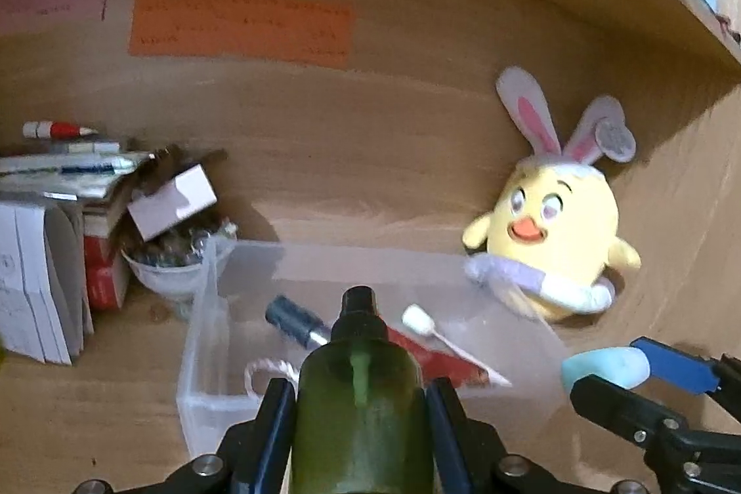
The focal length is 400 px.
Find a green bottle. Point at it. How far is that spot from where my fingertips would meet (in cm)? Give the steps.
Where the fingertips would meet: at (360, 393), depth ≈ 13.1 cm
Green bottle: at (363, 472), depth ≈ 8.7 cm
Ahead = object depth − fingertip depth = 8.7 − 13.1 = -4.4 cm
Right of the fingertips ≈ 0.1 cm
Down from the fingertips ≈ 0.8 cm
Total distance = √(ahead² + right² + down²) = √((-4.4)² + 0.1² + 0.8²) = 4.5 cm
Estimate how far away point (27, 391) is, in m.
0.220
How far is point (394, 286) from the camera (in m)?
0.360
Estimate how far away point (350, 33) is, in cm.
32.4
